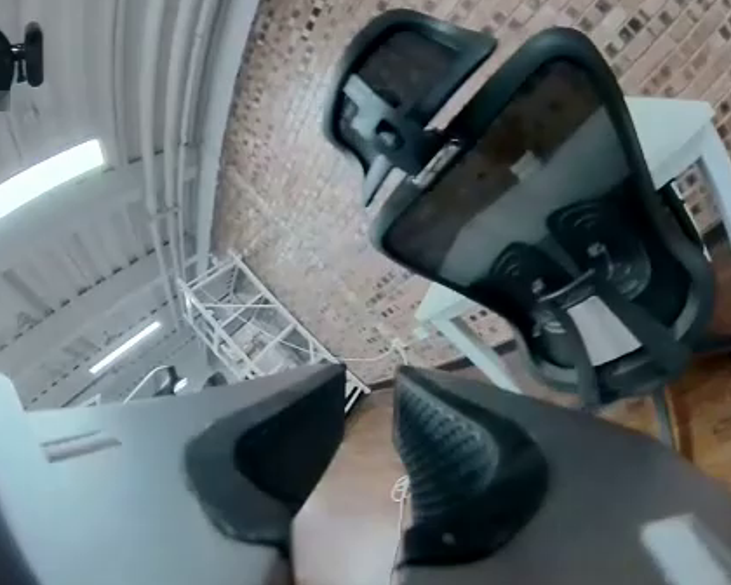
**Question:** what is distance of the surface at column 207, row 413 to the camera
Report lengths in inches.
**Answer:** The camera is 2.5 inches from the surface at column 207, row 413.

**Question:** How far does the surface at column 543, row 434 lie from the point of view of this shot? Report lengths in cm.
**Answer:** Its depth is about 5.7 centimeters.

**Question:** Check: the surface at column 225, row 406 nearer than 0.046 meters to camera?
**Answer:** no

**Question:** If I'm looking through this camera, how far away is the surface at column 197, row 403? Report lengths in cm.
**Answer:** Looks like 6.8 centimeters.

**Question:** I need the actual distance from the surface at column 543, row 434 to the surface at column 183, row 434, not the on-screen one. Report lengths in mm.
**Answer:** The distance is about 86 millimeters.

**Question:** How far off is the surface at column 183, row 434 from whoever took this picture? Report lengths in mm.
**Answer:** Depth: 55 millimeters.

